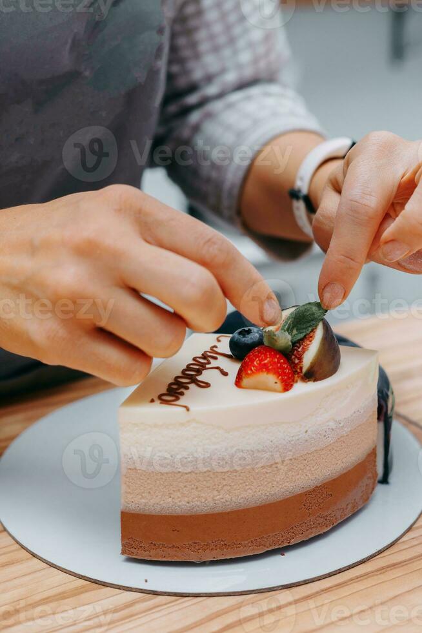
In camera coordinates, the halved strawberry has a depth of 0.48 m.
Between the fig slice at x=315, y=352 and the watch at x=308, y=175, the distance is 0.18 m.
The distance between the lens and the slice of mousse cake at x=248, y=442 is 0.47 m.
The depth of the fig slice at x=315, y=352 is 0.49 m.
